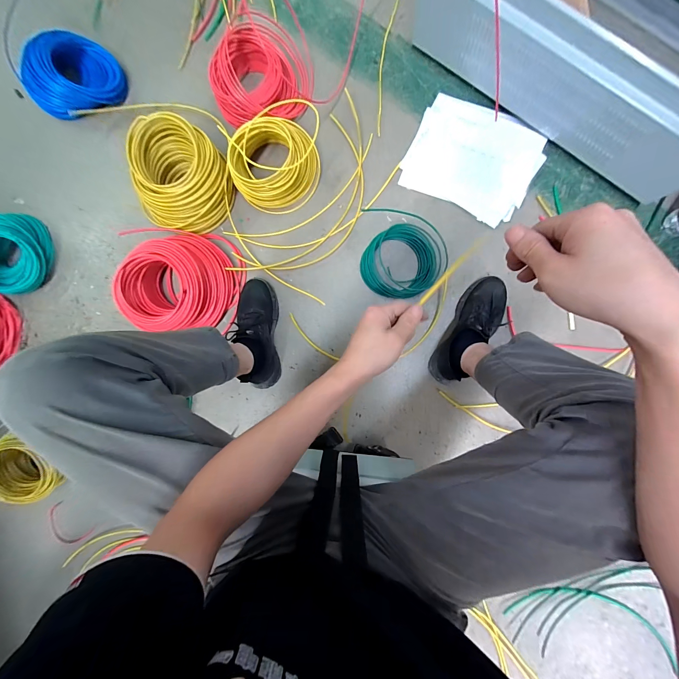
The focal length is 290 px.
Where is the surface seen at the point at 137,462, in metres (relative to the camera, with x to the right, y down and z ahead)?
(-0.220, 0.134, 0.316)

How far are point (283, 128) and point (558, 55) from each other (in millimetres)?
567

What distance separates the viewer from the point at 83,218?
0.82 m

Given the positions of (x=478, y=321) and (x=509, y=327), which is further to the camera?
(x=509, y=327)

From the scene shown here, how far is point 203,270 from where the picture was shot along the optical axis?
72.5 centimetres

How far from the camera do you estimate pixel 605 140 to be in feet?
2.03

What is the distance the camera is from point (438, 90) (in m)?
0.74

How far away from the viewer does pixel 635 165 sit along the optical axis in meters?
0.63

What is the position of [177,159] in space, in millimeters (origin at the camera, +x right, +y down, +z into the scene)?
(-414, -461, 745)

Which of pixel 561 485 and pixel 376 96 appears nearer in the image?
pixel 561 485

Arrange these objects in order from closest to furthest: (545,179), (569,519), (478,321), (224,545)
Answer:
(569,519)
(224,545)
(478,321)
(545,179)

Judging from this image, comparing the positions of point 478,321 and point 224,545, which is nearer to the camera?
point 224,545

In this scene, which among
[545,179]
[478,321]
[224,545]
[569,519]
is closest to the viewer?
[569,519]

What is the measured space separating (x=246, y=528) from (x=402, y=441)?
46.1 centimetres

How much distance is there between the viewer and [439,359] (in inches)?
28.27

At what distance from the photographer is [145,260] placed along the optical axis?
0.69 m

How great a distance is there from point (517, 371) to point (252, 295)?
1.957 ft

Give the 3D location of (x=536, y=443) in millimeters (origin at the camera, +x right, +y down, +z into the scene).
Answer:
(215, 113, 318)

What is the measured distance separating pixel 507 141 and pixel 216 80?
0.72 meters

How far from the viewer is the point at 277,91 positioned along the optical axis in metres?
0.75

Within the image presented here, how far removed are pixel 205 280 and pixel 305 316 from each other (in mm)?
263

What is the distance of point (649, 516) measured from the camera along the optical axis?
0.725ft

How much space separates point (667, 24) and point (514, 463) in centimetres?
105.1
